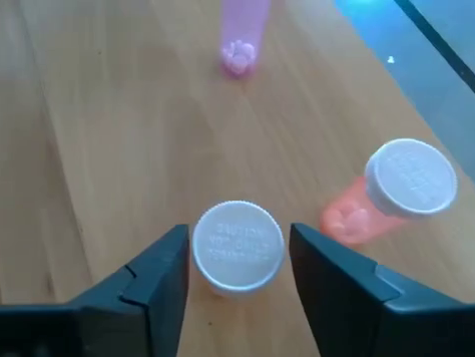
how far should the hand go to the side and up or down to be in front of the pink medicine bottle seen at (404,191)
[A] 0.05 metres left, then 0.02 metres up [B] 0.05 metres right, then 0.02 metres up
[B] 0.05 metres right, then 0.02 metres up
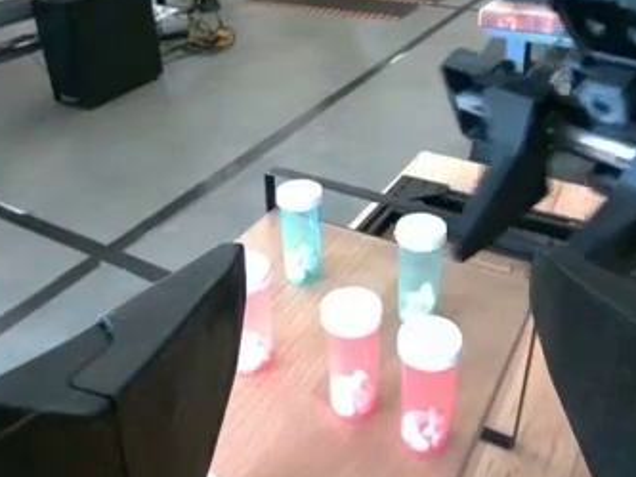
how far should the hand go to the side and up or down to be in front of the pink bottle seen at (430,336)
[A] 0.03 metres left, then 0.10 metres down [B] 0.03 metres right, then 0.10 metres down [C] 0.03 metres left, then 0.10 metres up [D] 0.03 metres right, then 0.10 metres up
[B] 0.03 metres right, then 0.10 metres down
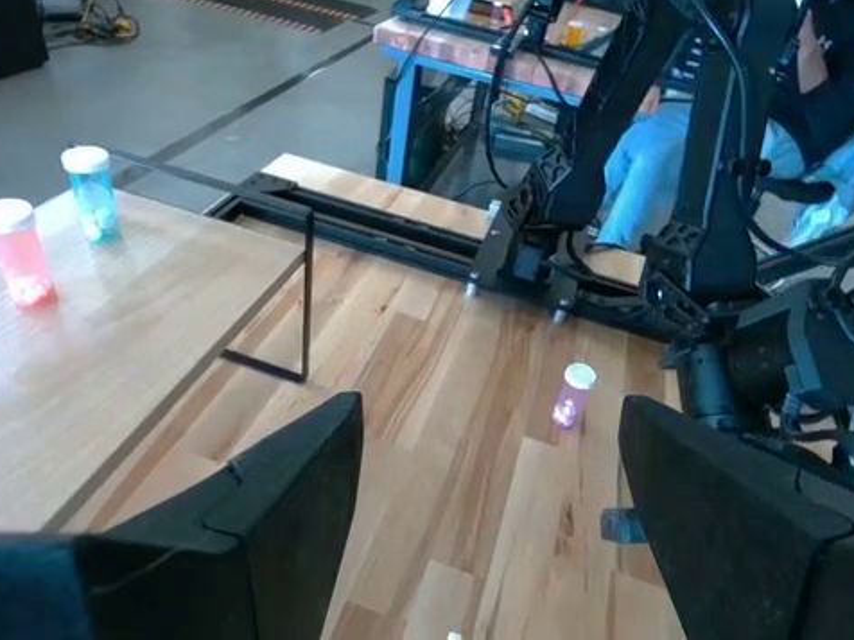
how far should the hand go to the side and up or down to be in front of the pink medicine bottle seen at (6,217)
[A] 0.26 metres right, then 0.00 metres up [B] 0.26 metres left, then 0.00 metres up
[B] 0.26 metres left, then 0.00 metres up
